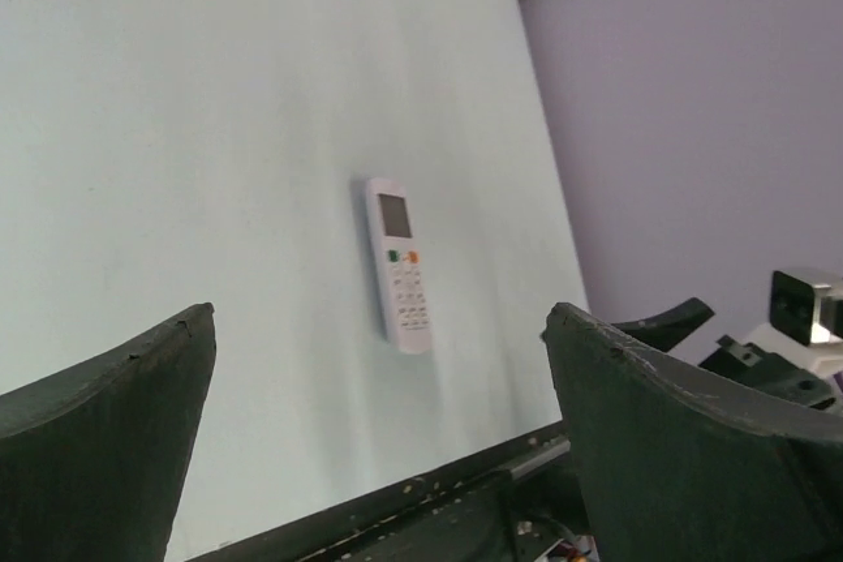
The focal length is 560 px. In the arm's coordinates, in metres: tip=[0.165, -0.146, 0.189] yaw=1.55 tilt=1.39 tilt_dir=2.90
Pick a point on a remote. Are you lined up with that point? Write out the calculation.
Remote: at (396, 256)
Where the gripper would land if lowered straight down: (78, 397)
Gap right in the image: about 0.222 m
Gap up in the image: about 0.140 m
Image right, in the arm's axes = (cos(yaw), sin(yaw)) = (cos(1.55), sin(1.55)) = (0.021, 1.000)
Image up, in the arm's axes = (-sin(yaw), cos(yaw)) = (-1.000, 0.021)
Move = gap right * image right + gap up * image up = 0.222 * (0.021, 1.000) + 0.140 * (-1.000, 0.021) = (-0.135, 0.225) m
Goal = tip + move = (0.165, -0.146) + (-0.135, 0.225) = (0.030, 0.079) m
Length of the move = sqrt((-0.135)^2 + 0.225^2) = 0.262 m
Lined up (within 0.02 m)? 0.262 >= 0.02, so no
